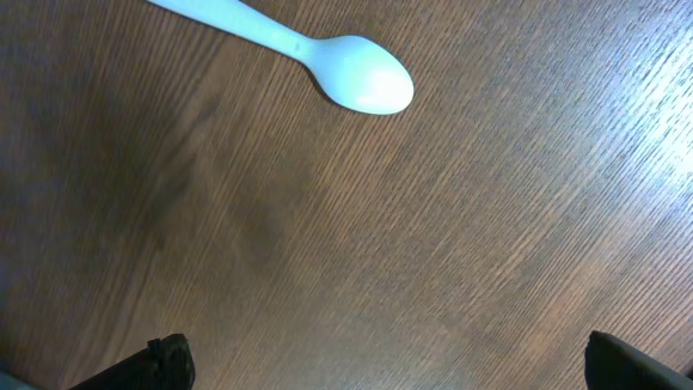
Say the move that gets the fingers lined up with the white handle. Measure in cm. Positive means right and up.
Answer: [-4.7, 6.8]
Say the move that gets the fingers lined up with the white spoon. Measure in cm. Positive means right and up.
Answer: [-0.9, 5.3]
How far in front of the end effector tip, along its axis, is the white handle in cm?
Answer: 14.1
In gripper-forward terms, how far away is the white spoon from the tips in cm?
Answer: 12.9
